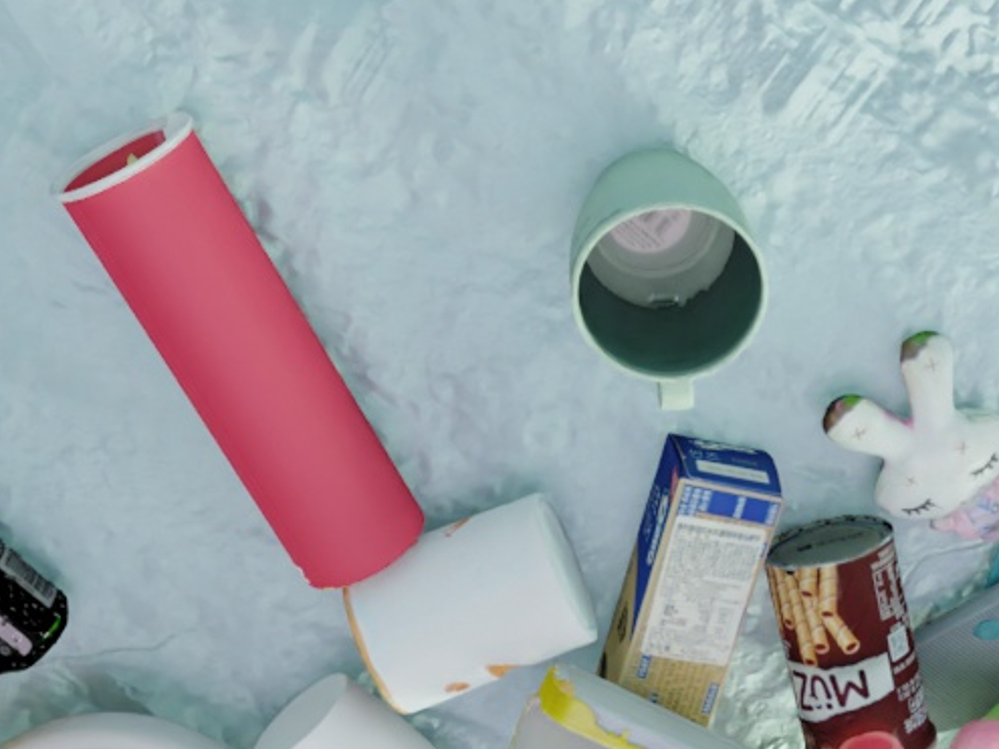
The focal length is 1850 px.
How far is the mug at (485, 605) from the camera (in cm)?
92.8
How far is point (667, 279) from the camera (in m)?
0.792
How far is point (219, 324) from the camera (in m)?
0.824
